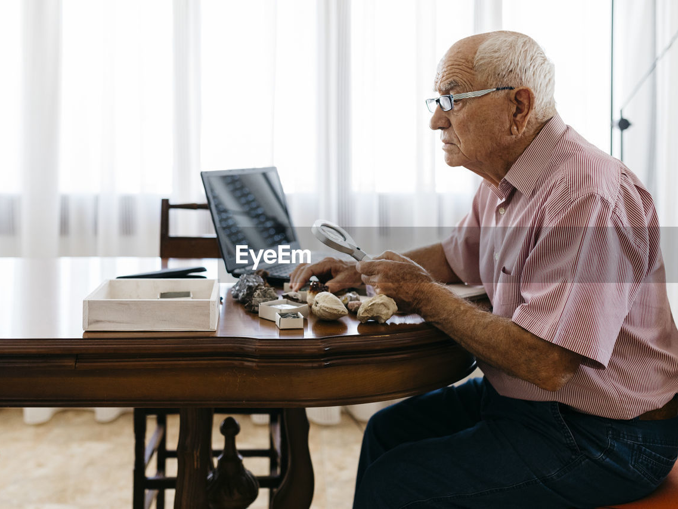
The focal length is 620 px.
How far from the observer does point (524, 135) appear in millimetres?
1254

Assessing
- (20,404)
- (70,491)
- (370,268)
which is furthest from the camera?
(70,491)

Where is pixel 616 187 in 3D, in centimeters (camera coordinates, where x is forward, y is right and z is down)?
(110, 49, -12)

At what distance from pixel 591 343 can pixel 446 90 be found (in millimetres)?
594

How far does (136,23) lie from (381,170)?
1247 millimetres

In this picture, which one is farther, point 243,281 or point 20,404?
point 243,281

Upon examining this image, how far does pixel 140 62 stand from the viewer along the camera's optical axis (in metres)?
2.69

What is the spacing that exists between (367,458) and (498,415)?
1.33 ft

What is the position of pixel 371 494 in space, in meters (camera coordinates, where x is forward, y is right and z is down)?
(1.15, 0.06, 0.44)

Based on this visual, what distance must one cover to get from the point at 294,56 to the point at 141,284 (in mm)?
1826

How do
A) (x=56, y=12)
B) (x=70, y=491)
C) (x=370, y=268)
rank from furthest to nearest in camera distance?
(x=56, y=12) → (x=70, y=491) → (x=370, y=268)

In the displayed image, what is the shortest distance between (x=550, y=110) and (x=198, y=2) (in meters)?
1.92

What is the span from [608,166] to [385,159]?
1.74 m

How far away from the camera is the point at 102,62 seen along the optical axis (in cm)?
268

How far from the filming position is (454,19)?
9.07ft

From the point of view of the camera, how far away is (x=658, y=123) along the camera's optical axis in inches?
104

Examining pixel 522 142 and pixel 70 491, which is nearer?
pixel 522 142

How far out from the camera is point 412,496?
3.64 ft

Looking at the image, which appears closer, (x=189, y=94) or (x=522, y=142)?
(x=522, y=142)

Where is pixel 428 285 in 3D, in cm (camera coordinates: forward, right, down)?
(114, 16, 6)

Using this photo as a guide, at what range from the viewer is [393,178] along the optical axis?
9.34 ft

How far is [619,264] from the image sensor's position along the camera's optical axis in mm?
1077

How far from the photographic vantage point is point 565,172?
1126 millimetres
